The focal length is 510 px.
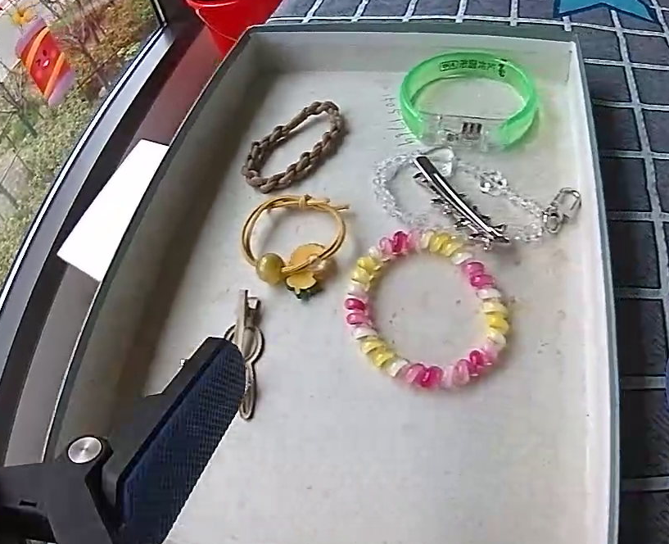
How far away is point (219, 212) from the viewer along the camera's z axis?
263 mm

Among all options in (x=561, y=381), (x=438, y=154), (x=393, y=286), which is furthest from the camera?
(x=438, y=154)

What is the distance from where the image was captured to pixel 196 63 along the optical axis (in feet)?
3.966

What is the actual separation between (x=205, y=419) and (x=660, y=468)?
6.43 inches

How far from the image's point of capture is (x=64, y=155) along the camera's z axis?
93.3 centimetres

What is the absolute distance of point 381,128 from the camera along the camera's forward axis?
270mm

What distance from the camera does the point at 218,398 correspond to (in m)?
0.103

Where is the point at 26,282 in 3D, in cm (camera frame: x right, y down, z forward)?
(-56.7, 4.0, 79.9)

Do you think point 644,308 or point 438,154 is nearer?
point 644,308

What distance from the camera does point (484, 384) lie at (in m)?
0.188

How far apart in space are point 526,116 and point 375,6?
18.5 centimetres

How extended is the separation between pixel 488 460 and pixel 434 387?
0.035m

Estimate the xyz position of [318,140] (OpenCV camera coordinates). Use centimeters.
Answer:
(-1.0, -7.2, 27.5)

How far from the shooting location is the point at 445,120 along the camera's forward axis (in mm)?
244

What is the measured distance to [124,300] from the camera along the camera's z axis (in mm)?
225

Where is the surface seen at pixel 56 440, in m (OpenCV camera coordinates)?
(-0.120, 0.073, 0.181)

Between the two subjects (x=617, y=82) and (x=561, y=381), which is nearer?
(x=561, y=381)

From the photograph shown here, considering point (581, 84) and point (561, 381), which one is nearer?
point (561, 381)

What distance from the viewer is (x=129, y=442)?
0.080 metres

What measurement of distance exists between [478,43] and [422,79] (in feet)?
0.134

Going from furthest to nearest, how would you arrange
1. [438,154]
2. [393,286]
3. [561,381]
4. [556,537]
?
[438,154] > [393,286] > [561,381] > [556,537]

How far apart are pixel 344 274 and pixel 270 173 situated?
0.260 feet

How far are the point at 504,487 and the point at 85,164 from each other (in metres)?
0.995
